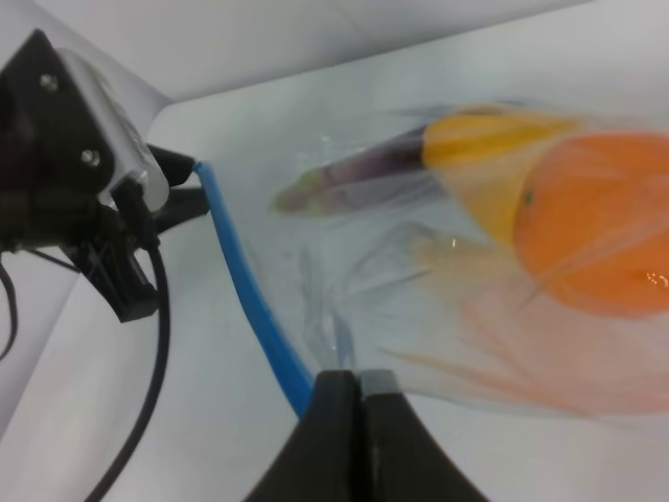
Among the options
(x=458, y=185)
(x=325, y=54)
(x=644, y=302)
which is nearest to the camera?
(x=644, y=302)

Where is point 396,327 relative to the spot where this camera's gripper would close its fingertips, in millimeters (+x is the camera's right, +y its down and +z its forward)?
(33, 15, 259)

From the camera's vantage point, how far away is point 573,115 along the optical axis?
372mm

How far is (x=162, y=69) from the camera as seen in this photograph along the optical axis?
67.2cm

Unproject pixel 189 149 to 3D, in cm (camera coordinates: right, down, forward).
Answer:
(-15.5, -10.9, 67.5)

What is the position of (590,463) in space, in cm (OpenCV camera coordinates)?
(11.5, 9.6, 29.2)

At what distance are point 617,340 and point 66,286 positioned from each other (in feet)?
1.936

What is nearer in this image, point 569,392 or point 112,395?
point 569,392

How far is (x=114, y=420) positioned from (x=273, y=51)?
0.355 meters

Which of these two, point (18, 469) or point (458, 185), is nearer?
point (458, 185)

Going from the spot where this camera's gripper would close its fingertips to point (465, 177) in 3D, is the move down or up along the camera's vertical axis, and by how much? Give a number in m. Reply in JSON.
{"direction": "up", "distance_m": 0.075}

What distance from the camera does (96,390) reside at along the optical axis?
1.970 feet

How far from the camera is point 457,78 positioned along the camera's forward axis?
0.449 metres

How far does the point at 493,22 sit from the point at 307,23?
155 millimetres

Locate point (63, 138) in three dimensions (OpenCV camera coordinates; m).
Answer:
(-0.110, -0.046, 0.260)

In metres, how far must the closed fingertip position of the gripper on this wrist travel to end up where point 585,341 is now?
0.220

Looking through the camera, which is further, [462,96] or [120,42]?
[120,42]

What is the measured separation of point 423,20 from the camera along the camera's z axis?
46.7 centimetres

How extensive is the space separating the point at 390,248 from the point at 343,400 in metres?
0.305

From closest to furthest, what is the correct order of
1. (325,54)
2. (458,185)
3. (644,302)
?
(644,302) < (458,185) < (325,54)

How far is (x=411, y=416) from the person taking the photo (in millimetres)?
97

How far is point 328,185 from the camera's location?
0.485 m

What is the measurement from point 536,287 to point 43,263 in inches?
21.45

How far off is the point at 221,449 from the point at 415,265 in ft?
0.658

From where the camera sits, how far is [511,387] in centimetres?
32.2

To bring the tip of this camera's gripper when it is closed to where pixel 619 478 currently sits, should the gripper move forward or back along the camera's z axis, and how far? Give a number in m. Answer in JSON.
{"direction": "forward", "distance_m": 0.161}

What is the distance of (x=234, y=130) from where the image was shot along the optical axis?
2.062 ft
